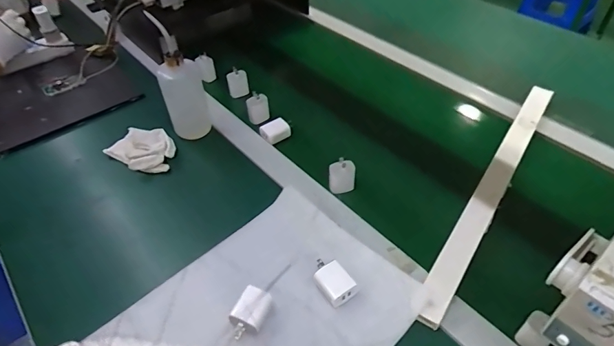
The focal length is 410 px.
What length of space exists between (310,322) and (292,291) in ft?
0.147

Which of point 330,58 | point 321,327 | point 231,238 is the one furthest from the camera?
point 330,58

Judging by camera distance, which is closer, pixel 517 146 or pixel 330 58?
pixel 517 146

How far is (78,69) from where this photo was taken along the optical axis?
948 mm

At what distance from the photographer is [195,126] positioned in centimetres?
78.3

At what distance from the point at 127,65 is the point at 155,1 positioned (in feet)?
0.525

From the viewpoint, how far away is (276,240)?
22.79 inches

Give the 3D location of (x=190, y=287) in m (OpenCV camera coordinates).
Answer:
(-0.155, 0.152, 0.540)

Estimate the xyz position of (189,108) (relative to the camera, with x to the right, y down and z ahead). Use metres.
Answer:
(-0.220, -0.120, 0.762)

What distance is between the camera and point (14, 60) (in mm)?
908

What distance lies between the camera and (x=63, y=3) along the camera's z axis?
3.747ft

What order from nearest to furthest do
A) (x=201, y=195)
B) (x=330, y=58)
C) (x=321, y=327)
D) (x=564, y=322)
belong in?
(x=564, y=322), (x=321, y=327), (x=201, y=195), (x=330, y=58)

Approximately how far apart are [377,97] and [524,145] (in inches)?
17.41

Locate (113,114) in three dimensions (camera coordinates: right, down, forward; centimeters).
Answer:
(-38.5, -11.6, 81.1)

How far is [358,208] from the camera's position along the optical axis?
80.4 centimetres

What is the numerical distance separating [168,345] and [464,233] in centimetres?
41.8

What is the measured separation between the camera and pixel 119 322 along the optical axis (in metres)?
0.511

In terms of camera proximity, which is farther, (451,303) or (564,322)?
(451,303)

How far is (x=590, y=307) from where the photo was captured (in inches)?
13.00

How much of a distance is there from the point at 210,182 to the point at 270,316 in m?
0.256

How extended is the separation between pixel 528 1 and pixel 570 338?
2441 millimetres

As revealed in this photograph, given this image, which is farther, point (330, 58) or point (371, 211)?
point (330, 58)

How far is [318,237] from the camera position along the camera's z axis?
1.877ft
